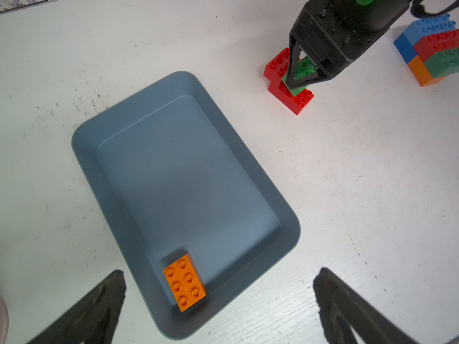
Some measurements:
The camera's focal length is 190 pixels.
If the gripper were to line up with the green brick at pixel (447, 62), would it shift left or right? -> Right.
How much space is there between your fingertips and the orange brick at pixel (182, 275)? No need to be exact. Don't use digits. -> One hundred fifty-one millimetres.
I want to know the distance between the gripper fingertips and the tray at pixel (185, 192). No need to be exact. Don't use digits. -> One hundred eighty-five millimetres.
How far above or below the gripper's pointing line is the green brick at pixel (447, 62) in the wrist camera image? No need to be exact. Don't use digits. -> Up by ninety-one millimetres.
